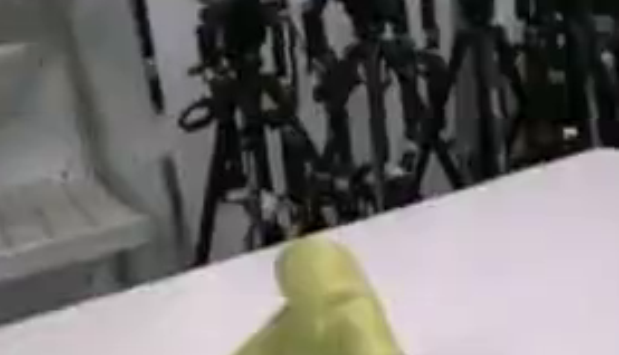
The camera sees pixel <461, 179> at a depth of 1.6 m.
The z-distance from the camera to pixel <526, 304> is 0.5 m.
The scene depth at pixel <260, 168> is 1.2 m.
The distance between the camera and pixel <204, 146> comes out to 1.5 m.
Pixel <439, 226> lies at a distance from pixel <526, 304> of about 0.2 m.
In camera coordinates, pixel <530, 90> has a depth of 1.5 m.
Pixel <530, 90> and pixel <356, 146> are 0.4 m apart.
